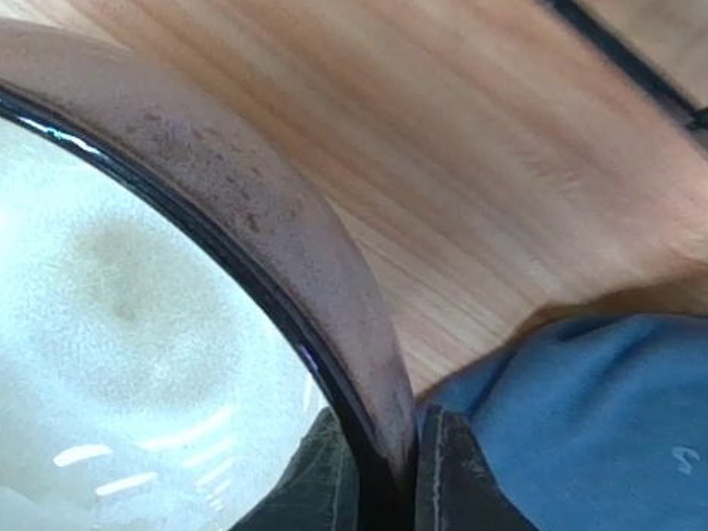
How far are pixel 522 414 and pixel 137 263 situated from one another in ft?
0.303

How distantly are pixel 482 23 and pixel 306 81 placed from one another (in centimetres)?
3.7

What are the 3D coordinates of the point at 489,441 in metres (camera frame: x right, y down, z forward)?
(0.031, 0.040, 0.216)

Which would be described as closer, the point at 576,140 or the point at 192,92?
the point at 192,92

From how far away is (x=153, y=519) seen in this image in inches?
6.88

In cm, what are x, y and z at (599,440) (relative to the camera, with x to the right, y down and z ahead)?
(5.4, 3.9, 21.1)

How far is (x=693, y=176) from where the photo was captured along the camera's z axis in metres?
0.205

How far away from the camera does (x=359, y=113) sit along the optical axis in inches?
7.95

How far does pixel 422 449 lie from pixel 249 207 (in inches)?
1.44

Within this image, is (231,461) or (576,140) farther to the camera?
(576,140)

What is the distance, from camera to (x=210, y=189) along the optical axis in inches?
4.20

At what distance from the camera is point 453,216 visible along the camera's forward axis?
0.210 m

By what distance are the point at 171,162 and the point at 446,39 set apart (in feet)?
0.339

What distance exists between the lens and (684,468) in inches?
8.05

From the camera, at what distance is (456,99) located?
200 mm

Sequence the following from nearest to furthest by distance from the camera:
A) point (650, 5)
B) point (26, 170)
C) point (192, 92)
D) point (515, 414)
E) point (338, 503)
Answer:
point (338, 503) < point (192, 92) < point (26, 170) < point (650, 5) < point (515, 414)

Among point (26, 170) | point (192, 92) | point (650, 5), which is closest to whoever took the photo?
point (192, 92)

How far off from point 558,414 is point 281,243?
12.1 centimetres

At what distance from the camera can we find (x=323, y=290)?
4.51 inches

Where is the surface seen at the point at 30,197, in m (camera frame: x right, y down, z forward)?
(-0.055, -0.012, 0.169)

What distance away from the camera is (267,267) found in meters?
0.103

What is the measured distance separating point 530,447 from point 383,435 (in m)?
0.113

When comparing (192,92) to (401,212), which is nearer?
(192,92)
